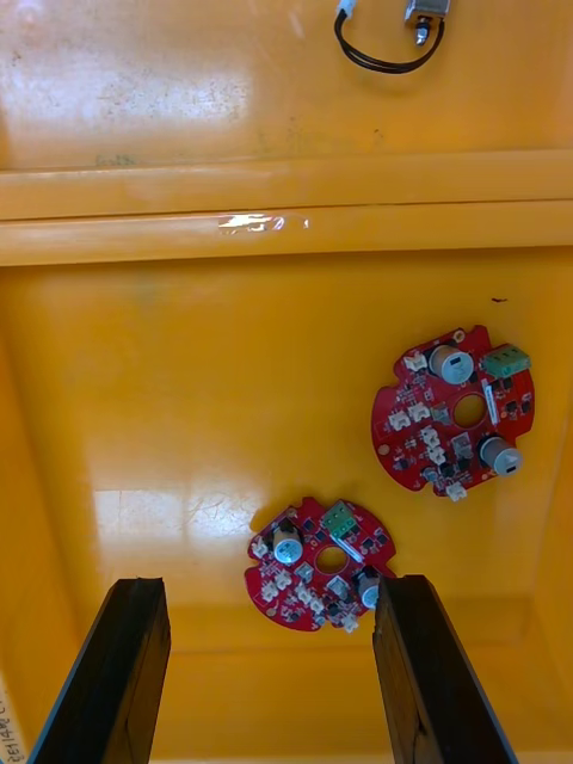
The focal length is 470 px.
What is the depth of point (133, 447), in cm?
26.5
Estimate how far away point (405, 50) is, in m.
0.20
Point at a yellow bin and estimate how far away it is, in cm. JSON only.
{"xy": [205, 277], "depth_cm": 23.1}
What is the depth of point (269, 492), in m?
0.27
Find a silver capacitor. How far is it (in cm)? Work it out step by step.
Pixel: (496, 451)
Endpoints: (490, 467), (510, 445)
Span in the image = √((510 - 490)² + (467 - 445)²) = 30 px
Physical span ≈ 1.5 cm
Distance = focal length · physical span / span in the image = 470 · 1.5 / 30 = 23.5 cm
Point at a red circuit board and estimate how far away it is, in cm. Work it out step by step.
Pixel: (510, 410)
Endpoints: (390, 474), (490, 374)
Span in the image = √((490 - 390)² + (474 - 374)²) = 141 px
Physical span ≈ 7.4 cm
Distance = focal length · physical span / span in the image = 470 · 7.4 / 141 = 24.7 cm
